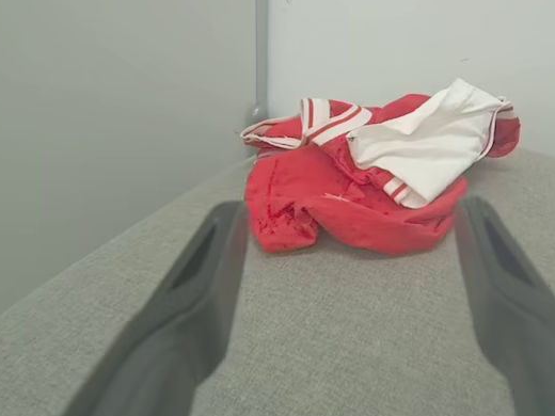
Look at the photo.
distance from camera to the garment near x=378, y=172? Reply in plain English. Maybe 15.2 in.
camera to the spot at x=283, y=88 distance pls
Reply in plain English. The spot at x=283, y=88 sits about 35.4 in away.
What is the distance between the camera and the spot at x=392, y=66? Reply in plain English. Maybe 30.1 in.
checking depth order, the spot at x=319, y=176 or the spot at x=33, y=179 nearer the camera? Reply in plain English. The spot at x=319, y=176 is closer to the camera.
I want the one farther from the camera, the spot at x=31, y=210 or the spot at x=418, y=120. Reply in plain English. The spot at x=31, y=210 is the more distant one.
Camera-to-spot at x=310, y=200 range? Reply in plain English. It's roughly 13.6 in from the lens.
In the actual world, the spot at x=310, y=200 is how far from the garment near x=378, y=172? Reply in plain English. Close to 2.8 in.
